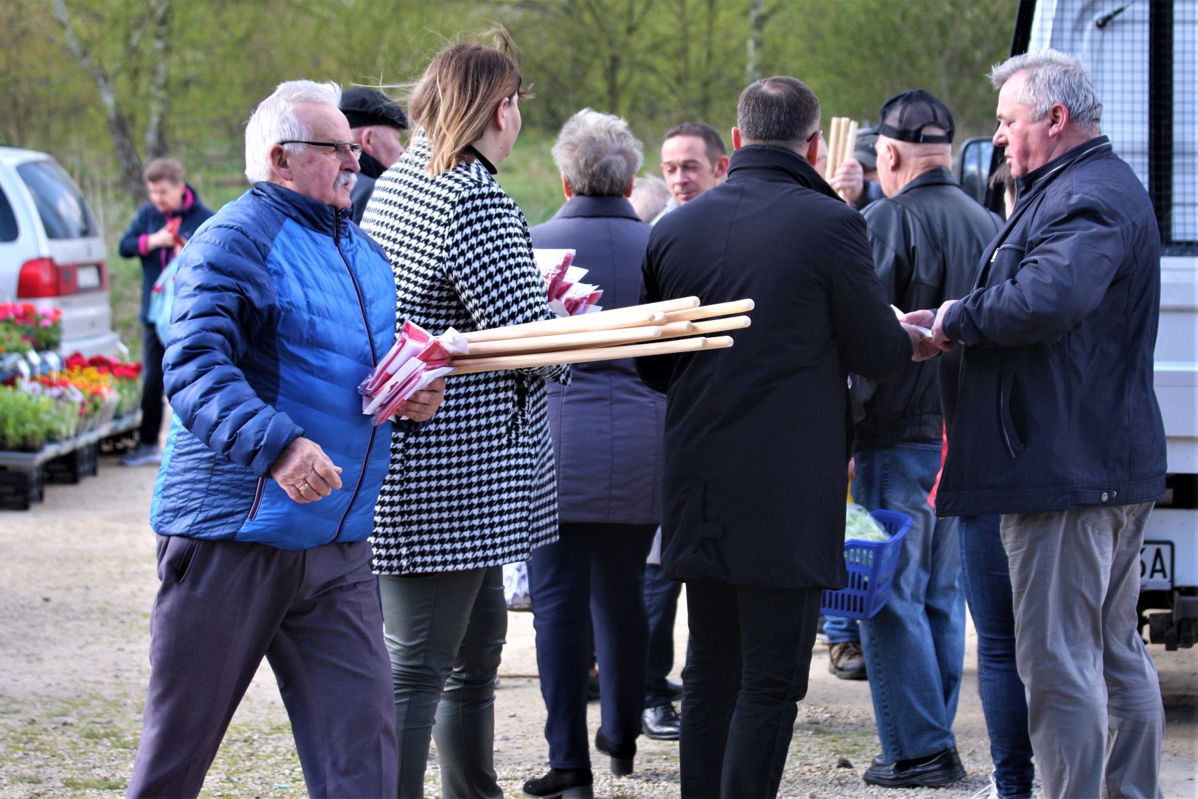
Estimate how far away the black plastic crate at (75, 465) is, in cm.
1768.7
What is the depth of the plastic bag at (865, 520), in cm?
776.2
